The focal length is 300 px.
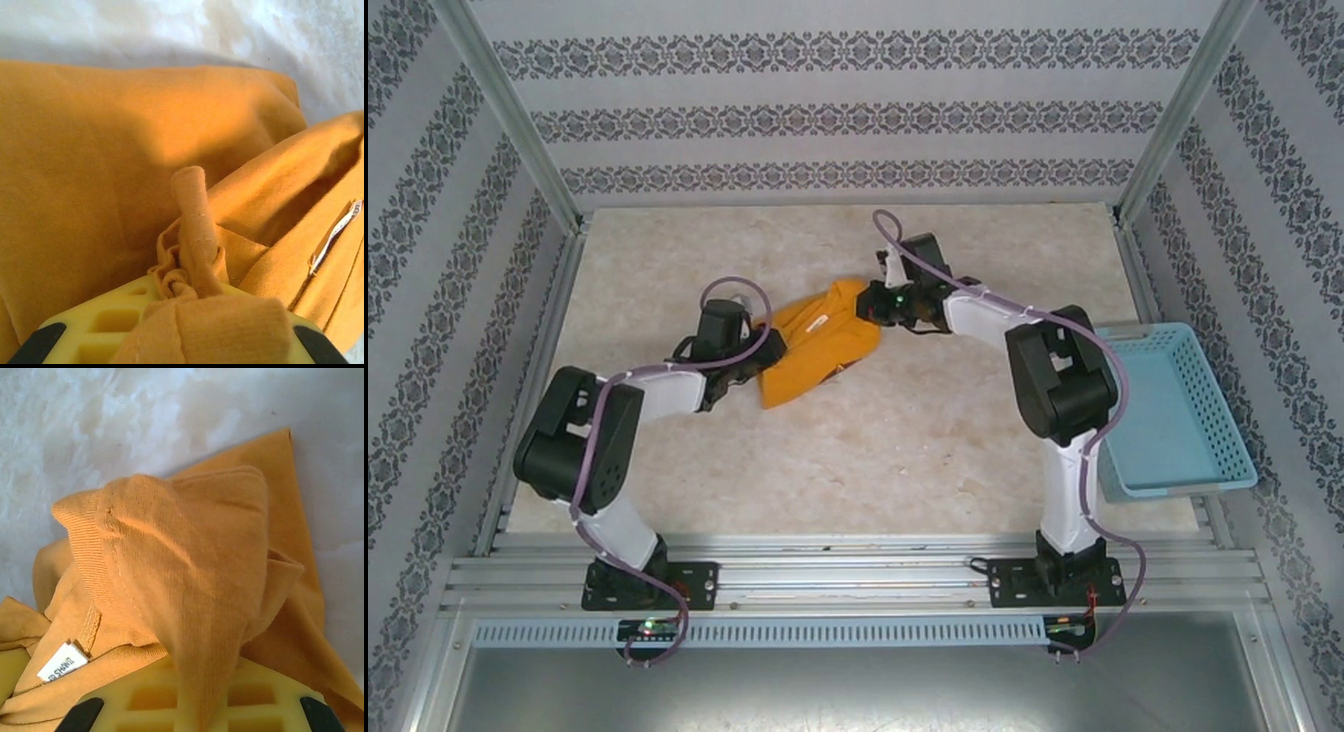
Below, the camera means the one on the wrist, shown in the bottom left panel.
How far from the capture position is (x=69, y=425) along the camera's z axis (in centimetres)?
29.7

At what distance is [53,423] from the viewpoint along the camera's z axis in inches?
12.63

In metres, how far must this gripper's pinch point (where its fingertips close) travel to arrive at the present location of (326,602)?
0.067

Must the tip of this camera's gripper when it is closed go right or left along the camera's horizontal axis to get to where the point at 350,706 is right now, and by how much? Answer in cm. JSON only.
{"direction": "right", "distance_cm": 5.7}

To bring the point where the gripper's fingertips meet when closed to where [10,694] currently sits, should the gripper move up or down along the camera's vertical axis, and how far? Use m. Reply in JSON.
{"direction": "down", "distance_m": 0.047}

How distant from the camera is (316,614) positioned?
123mm

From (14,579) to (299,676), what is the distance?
13.42 inches

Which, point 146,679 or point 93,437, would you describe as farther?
point 93,437

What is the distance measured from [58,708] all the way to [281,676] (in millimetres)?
121

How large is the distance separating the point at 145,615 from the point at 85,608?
0.048m

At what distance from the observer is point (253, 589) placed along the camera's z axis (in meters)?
0.067

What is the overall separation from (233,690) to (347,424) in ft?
0.396

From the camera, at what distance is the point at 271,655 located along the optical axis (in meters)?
0.115

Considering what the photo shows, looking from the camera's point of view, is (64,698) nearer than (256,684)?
No

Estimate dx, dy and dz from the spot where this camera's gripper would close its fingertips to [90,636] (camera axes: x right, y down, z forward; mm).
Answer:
(-40, -3, 23)

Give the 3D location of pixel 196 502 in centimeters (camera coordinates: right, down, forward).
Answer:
(0.4, -1.2, 7.7)

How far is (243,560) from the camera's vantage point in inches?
2.71

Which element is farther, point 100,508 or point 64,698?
point 64,698

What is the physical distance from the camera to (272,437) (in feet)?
0.478

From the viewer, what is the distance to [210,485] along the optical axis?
80mm

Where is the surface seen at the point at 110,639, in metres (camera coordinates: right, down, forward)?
(-0.026, 0.033, 0.111)

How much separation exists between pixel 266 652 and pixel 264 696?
5.0 centimetres

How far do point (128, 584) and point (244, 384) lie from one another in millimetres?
143

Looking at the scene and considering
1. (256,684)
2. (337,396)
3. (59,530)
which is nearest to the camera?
(256,684)

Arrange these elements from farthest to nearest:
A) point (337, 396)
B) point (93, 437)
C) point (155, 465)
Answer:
point (93, 437) → point (155, 465) → point (337, 396)

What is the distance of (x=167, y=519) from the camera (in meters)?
0.072

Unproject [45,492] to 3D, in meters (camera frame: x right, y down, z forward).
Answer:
(-0.142, -0.061, 0.318)
